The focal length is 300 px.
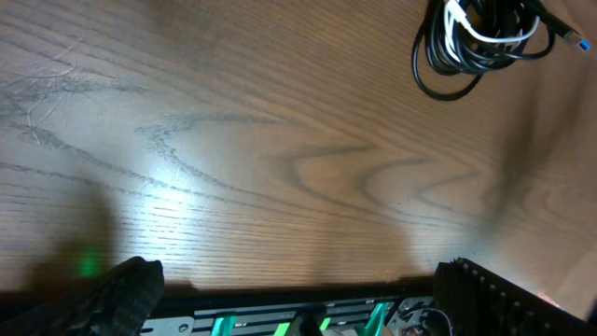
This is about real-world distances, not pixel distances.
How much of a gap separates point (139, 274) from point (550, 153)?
578 mm

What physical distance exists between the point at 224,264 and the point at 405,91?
0.254m

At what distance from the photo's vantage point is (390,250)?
42.0 centimetres

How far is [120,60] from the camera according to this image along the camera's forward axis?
196mm

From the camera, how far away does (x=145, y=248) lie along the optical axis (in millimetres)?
269

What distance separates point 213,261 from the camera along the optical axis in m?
0.307

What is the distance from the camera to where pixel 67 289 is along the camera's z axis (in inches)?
10.19

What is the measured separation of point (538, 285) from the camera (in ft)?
2.449

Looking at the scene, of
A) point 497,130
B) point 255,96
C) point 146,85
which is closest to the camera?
point 146,85

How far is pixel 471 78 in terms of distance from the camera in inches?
12.75

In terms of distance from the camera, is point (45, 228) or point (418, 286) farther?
point (418, 286)

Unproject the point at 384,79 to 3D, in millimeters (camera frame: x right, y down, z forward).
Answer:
(78, -82, 282)

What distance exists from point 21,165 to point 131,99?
0.085 metres

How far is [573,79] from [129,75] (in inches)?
20.29

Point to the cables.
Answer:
[476, 42]

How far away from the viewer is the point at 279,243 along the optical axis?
330 mm

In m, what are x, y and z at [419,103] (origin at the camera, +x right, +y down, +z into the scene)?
(0.122, -0.067, 0.312)

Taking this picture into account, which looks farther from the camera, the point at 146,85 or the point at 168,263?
the point at 168,263
